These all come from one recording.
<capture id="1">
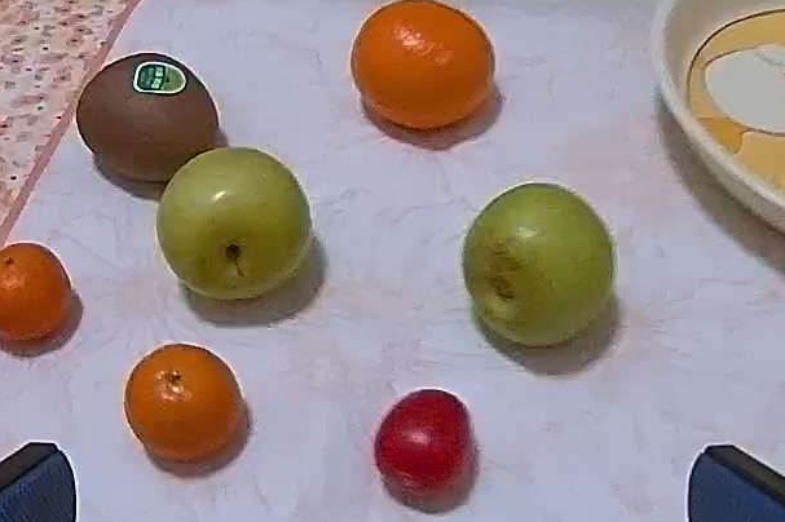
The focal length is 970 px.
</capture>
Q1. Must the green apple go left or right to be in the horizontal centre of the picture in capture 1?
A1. right

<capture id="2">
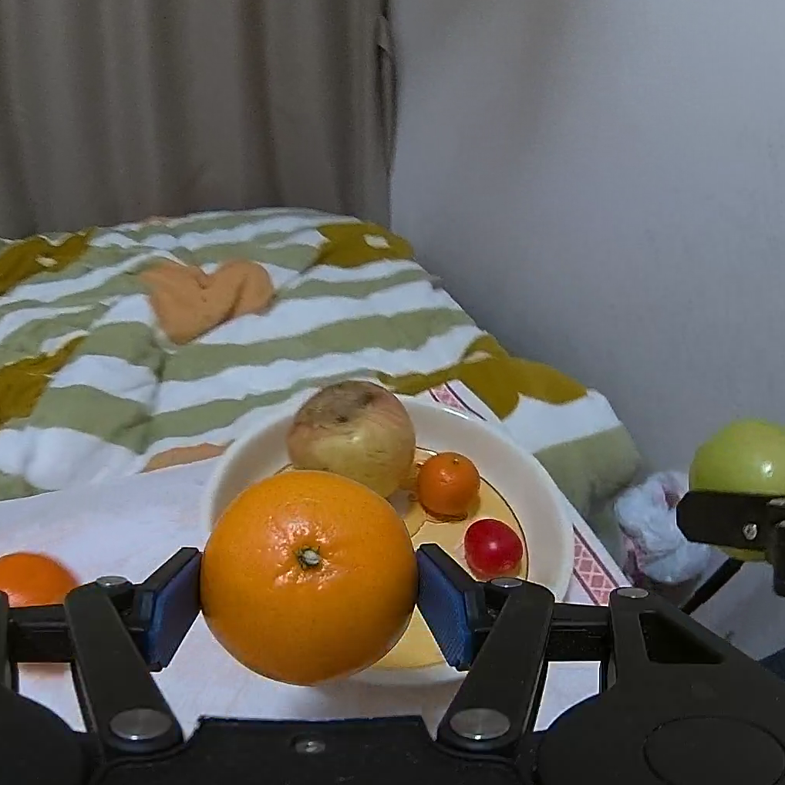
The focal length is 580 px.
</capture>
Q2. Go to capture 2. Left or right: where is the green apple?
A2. right

